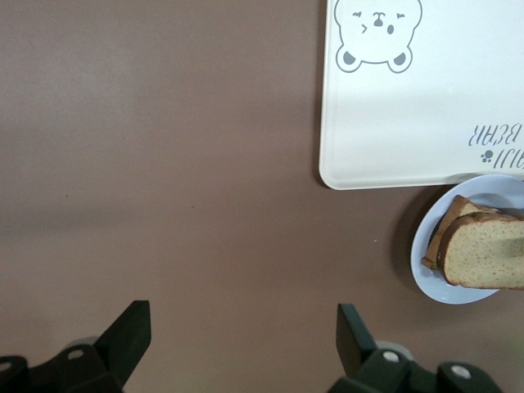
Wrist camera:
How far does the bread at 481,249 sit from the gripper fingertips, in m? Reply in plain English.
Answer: From the end effector fingertips to the bread at 481,249 it is 0.42 m.
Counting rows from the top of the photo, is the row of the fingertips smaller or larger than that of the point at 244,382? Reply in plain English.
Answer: The row number is smaller for the fingertips.
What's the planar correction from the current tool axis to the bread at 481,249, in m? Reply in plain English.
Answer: To line the gripper up with the bread at 481,249 in its own frame, it should move 0.32 m to the right and 0.03 m down.
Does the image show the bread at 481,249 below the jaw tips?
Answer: No.
